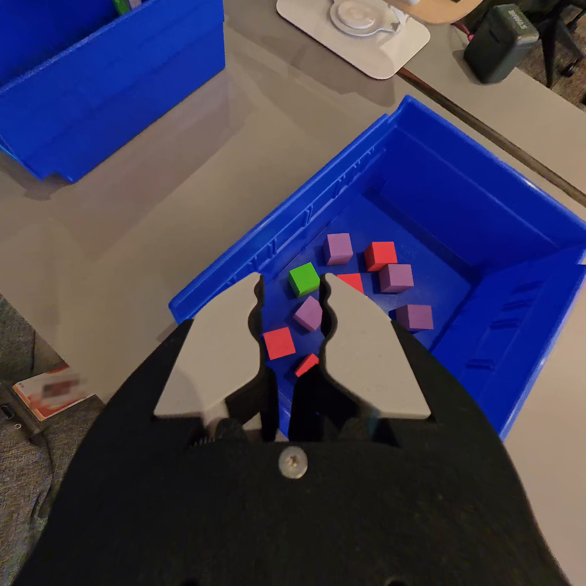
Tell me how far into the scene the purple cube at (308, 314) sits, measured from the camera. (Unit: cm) 24.1 cm, roughly.
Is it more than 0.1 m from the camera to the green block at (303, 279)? yes
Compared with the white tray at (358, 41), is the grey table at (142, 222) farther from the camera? no
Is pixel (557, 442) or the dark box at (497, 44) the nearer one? Pixel (557, 442) is in front.
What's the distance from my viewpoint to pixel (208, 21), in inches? It's 11.3 in away.
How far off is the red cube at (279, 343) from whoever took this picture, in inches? The camera is 9.1 in from the red cube at (279, 343).
